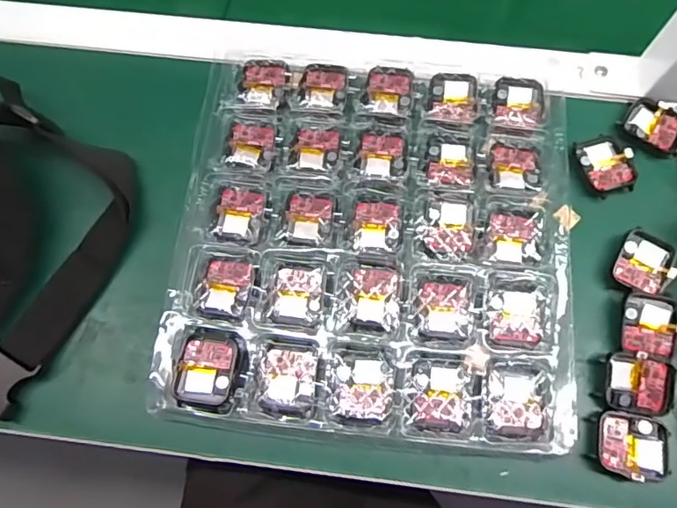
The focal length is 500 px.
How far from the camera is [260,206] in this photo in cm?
36.0

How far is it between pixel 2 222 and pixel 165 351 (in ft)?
0.456

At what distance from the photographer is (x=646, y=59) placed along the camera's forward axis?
1.308 feet

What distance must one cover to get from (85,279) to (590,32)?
2.888 feet

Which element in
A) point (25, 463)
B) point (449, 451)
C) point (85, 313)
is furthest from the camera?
point (25, 463)

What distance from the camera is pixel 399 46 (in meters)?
0.413

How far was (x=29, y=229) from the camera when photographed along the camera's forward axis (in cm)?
34.6

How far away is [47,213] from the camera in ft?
1.178

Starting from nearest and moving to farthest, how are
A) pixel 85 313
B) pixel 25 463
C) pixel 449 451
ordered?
pixel 449 451, pixel 85 313, pixel 25 463

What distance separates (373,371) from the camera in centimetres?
32.4

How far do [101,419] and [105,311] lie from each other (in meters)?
0.071

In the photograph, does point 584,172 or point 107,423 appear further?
point 584,172

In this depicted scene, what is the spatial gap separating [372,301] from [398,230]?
54 mm

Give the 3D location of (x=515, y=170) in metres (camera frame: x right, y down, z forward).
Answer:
(0.129, -0.061, 0.368)

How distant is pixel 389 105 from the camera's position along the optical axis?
37.9cm

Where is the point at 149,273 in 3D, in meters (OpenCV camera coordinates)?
(-0.135, 0.014, 0.359)

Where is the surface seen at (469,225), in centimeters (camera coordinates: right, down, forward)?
(9.1, -2.0, 35.0)

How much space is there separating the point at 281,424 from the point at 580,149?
29.0cm

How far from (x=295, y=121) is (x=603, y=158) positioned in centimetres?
22.9

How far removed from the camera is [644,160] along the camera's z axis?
14.86 inches

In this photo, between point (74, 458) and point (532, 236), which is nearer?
point (532, 236)

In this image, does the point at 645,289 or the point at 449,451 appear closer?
the point at 449,451

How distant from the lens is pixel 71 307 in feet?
1.118
